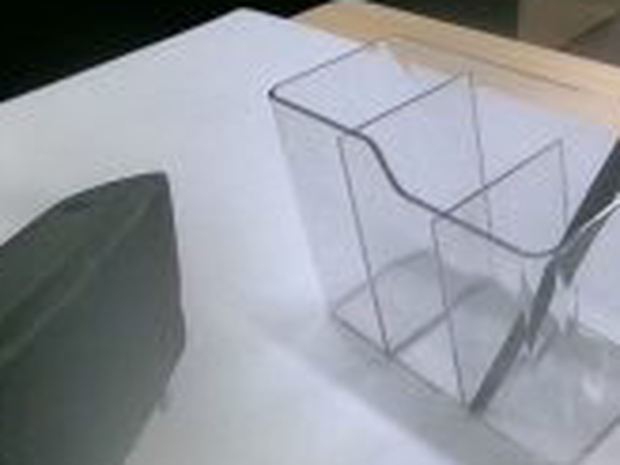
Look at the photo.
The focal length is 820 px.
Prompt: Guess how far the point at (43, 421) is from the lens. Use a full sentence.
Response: Along the camera's viewing axis, the point at (43, 421) is 7.1 centimetres out.

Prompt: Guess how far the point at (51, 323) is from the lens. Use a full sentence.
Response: Along the camera's viewing axis, the point at (51, 323) is 7.1 centimetres out.

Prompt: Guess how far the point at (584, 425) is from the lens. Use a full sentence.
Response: Along the camera's viewing axis, the point at (584, 425) is 25.3 centimetres out.

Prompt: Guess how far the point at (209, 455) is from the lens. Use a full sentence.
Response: Along the camera's viewing axis, the point at (209, 455) is 30.2 centimetres out.

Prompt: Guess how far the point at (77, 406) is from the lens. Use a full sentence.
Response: Along the camera's viewing axis, the point at (77, 406) is 7.6 centimetres out.

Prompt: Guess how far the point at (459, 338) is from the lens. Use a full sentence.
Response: Along the camera's viewing axis, the point at (459, 338) is 26.2 centimetres out.

